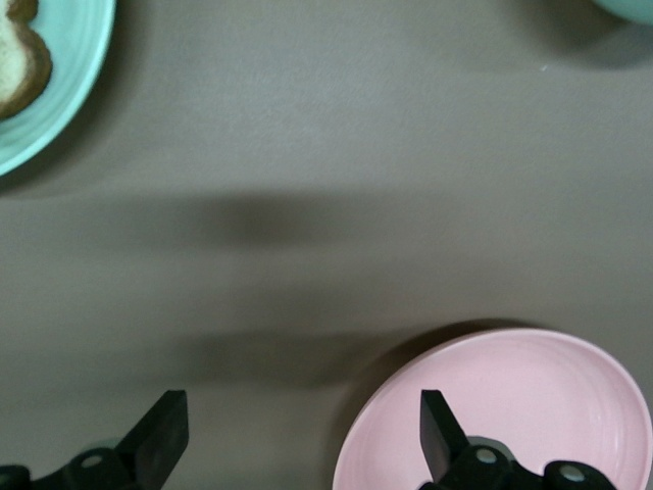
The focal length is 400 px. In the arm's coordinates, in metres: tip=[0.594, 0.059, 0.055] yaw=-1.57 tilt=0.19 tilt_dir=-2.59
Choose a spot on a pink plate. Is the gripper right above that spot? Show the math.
Pink plate: pixel (510, 414)
Going straight down, the gripper lands at: (300, 331)
Offset right in the image ≈ 0.132 m
Offset up in the image ≈ -0.066 m
Image right, in the arm's axes = (cos(yaw), sin(yaw)) = (cos(-1.57), sin(-1.57)) = (0.001, -1.000)
Image up, in the arm's axes = (-sin(yaw), cos(yaw)) = (1.000, 0.001)
Move = offset right * image right + offset up * image up = 0.132 * (0.001, -1.000) + (-0.066) * (1.000, 0.001) = (-0.066, -0.132) m
Target = tip + move = (0.594, 0.059) + (-0.066, -0.132) = (0.528, -0.073) m
Length of the move = sqrt((-0.066)^2 + (-0.132)^2) = 0.148 m
Lined up (within 0.02 m)? 0.148 >= 0.02, so no
